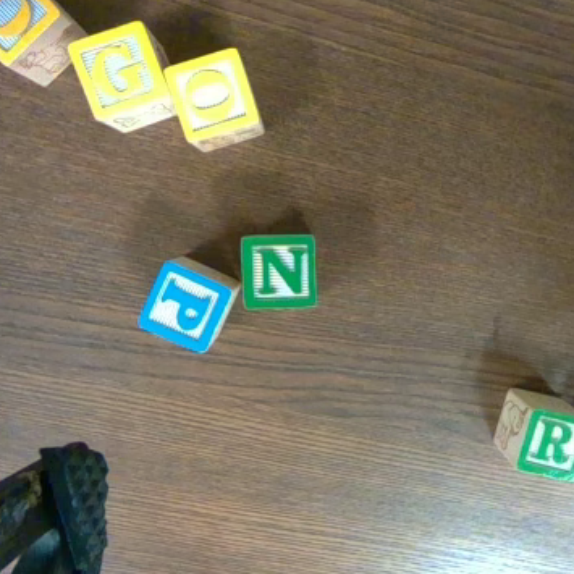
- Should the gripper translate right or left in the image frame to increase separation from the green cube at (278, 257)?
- Right
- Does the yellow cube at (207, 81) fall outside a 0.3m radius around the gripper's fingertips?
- No
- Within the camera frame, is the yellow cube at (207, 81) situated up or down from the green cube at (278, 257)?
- Up
